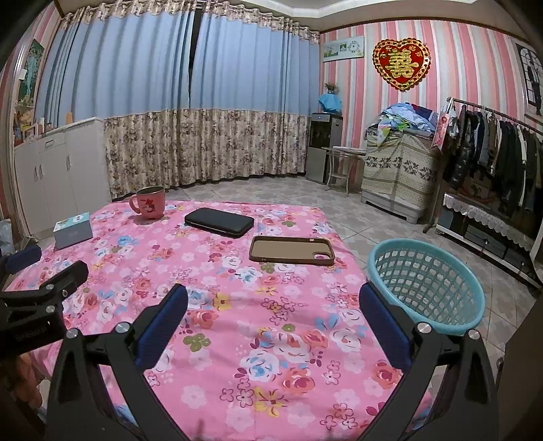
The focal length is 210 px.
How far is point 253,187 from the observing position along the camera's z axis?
2.514 meters

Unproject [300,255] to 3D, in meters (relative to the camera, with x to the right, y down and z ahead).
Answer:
(0.050, 0.058, 0.365)

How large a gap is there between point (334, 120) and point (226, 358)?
9.826 feet

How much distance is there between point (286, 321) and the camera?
0.228 meters

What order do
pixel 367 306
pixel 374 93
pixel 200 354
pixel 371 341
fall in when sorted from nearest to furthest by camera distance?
pixel 367 306
pixel 200 354
pixel 371 341
pixel 374 93

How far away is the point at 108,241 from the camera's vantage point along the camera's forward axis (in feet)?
1.161

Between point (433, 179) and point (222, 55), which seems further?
point (222, 55)

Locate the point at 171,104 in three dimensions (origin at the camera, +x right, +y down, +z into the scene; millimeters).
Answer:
(-1119, -1314, 1867)

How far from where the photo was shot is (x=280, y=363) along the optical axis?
0.177 metres

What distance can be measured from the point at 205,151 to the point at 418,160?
2.347 meters

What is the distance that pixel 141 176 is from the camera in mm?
2025

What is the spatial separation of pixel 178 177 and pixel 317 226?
2.245 m

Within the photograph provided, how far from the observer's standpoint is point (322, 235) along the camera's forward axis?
43.2cm

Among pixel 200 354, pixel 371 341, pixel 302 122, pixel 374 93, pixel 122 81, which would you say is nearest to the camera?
pixel 200 354

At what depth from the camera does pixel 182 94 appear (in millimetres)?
1871

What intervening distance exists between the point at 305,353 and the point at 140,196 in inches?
18.57

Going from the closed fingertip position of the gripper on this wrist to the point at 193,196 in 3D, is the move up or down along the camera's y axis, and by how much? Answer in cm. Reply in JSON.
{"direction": "up", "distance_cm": 30.8}

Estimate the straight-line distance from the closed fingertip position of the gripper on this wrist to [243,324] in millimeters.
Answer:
121

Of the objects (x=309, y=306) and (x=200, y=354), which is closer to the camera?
(x=200, y=354)

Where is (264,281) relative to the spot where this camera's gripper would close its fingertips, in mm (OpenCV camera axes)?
(-13, 50, 169)

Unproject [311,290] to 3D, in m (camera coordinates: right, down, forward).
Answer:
(0.054, 0.095, 0.281)

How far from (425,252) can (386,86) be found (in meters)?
2.634

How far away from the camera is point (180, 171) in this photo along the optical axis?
89.49 inches

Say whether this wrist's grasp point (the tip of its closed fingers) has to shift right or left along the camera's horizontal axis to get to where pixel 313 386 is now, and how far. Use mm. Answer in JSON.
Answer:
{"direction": "right", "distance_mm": 38}

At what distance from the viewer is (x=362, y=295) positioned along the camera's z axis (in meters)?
0.099

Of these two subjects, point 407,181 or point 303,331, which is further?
point 407,181

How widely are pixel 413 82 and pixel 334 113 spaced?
1.248 meters
